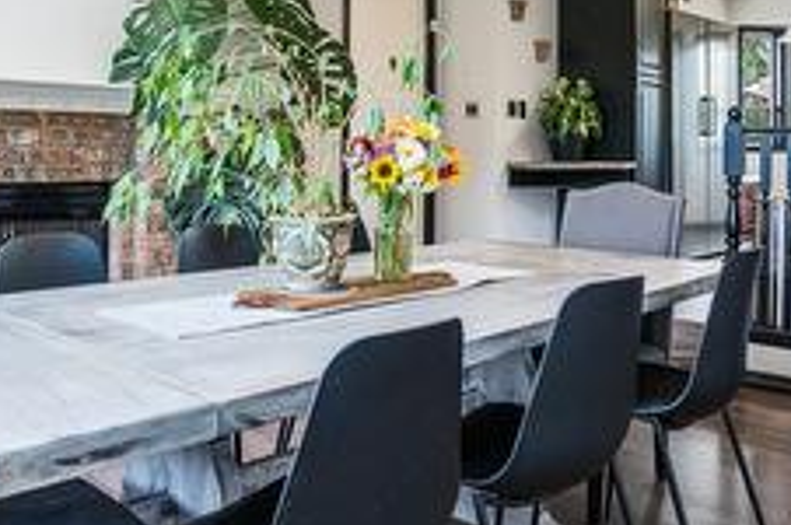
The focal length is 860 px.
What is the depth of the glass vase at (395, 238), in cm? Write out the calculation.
Endpoints: (401, 195), (389, 282)
Real size ≈ 23.6 cm
Size in the image = √((401 - 389)² + (282 - 195)²) = 88 px
Distance = focal length · real size / size in the image = 860 · 23.6 / 88 = 230.6 cm
